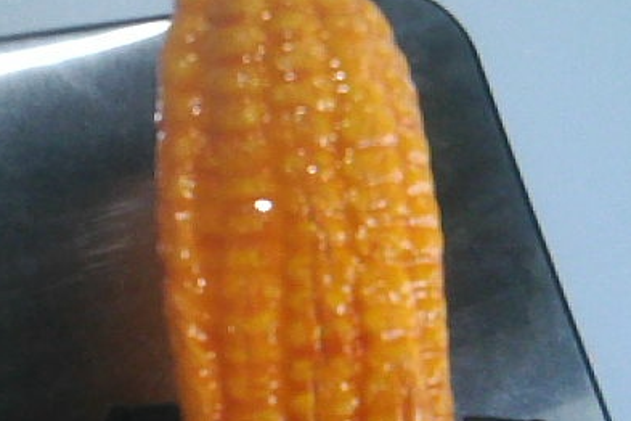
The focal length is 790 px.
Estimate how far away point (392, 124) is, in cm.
10.2
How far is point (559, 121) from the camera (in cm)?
24.7
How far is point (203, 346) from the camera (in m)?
0.09
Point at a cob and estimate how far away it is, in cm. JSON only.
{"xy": [302, 245], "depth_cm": 9.5}
